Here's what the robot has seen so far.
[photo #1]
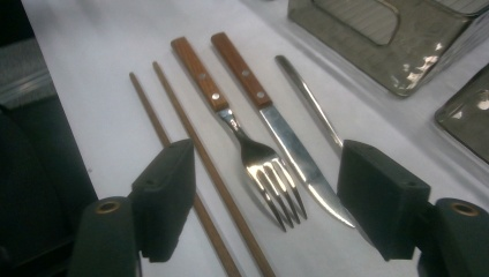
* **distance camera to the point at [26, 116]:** 26.7 centimeters
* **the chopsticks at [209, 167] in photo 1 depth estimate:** 18.3 centimeters
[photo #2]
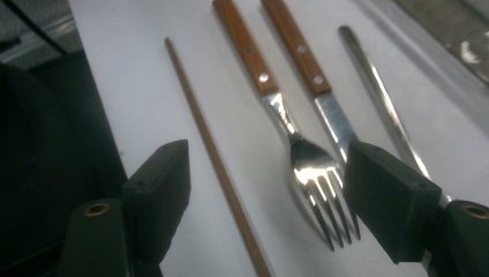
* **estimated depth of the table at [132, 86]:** 19.1 centimeters
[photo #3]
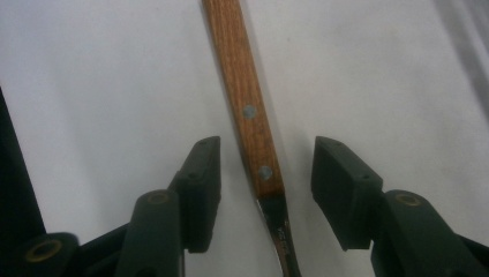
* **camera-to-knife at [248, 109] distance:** 10.7 centimeters
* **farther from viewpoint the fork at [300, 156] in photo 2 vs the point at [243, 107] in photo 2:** the point at [243, 107] in photo 2
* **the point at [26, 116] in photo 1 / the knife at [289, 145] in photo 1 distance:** 28.0 centimeters
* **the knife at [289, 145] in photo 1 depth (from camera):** 18.8 centimeters
